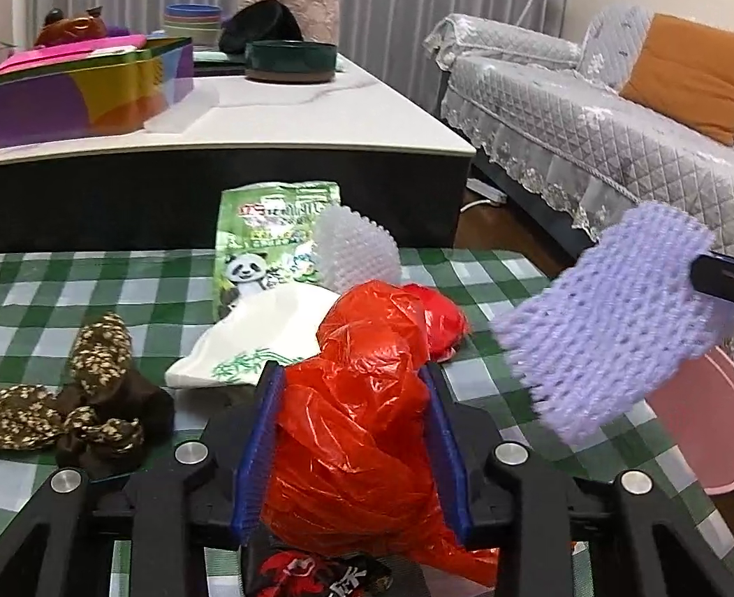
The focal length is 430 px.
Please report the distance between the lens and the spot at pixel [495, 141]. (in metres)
1.273 metres
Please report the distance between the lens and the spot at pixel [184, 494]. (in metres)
0.066 metres
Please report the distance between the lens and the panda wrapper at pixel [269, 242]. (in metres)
0.319 metres
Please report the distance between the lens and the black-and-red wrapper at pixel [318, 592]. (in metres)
0.143 metres
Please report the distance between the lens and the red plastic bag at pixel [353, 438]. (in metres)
0.105 metres
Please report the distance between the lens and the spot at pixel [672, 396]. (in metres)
0.423 metres
